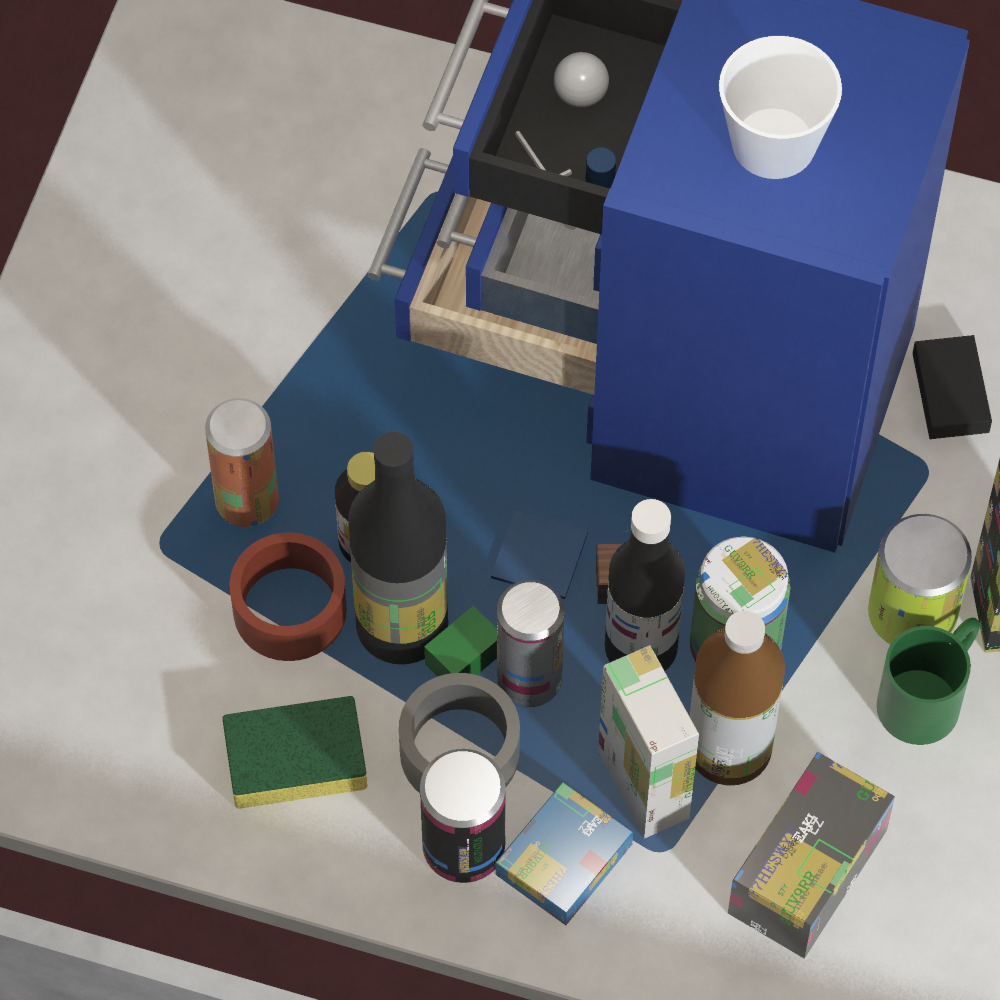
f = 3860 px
The camera's distance to the sponge at column 295, row 752 comes out to 308 cm.
Along the camera's viewing axis, the cylinder at column 601, row 167 is 292 cm out.
The distance from the camera to the bottle at column 398, row 557 is 298 cm.
In this image, the depth of the spot at pixel column 40, row 274 is roughly 332 cm.
In the real scene, the sponge at column 295, row 752 and the can at column 919, row 576 are separated by 52 cm, point to point.
